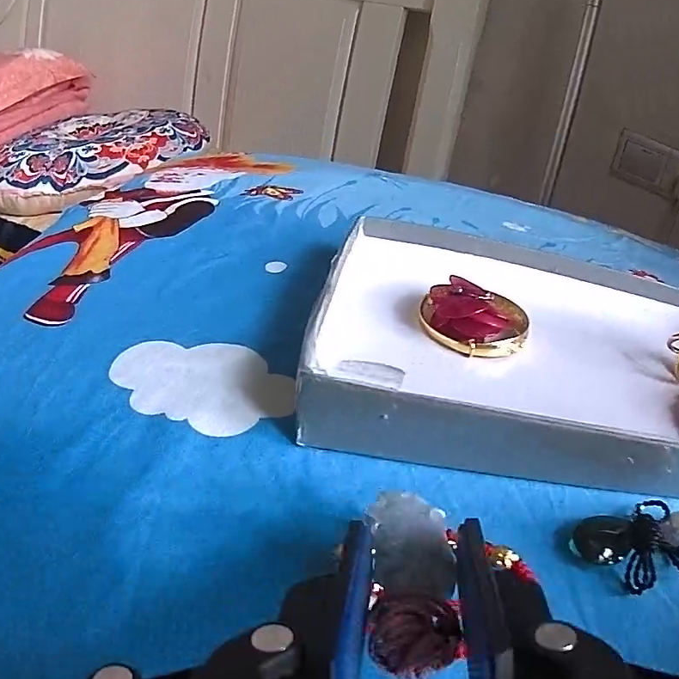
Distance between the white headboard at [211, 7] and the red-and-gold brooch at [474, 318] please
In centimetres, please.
Approximately 95 cm
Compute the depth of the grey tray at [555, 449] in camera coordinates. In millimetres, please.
Approximately 189 mm
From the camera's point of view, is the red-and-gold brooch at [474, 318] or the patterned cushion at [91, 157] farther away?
The patterned cushion
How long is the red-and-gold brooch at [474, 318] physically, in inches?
Approximately 2 in
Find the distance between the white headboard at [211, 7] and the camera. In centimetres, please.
Approximately 73 cm
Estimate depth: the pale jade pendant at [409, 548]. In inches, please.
Approximately 5 in
